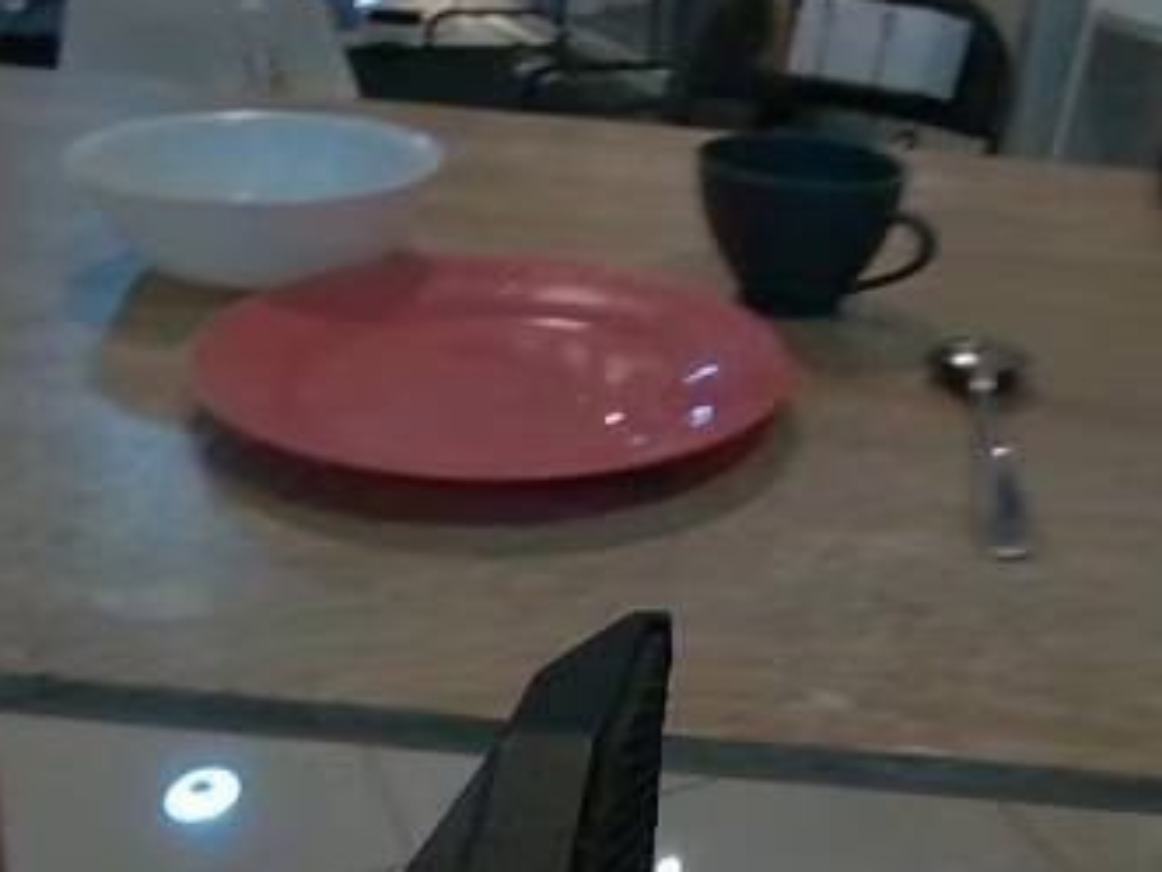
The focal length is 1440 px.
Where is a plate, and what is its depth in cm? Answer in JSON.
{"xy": [488, 369], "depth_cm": 53.6}
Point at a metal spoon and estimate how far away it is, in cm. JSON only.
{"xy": [978, 369], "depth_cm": 55.1}
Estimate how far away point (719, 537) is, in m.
0.437
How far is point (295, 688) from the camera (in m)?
0.350
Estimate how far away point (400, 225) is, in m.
0.602
